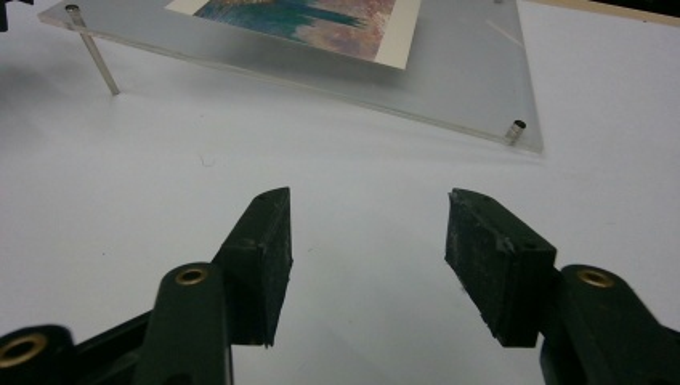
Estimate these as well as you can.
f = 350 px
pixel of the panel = column 472, row 72
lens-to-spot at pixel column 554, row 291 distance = 6.9 cm
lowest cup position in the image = No lowest cup visible
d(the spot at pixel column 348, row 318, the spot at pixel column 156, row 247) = 11.0 cm
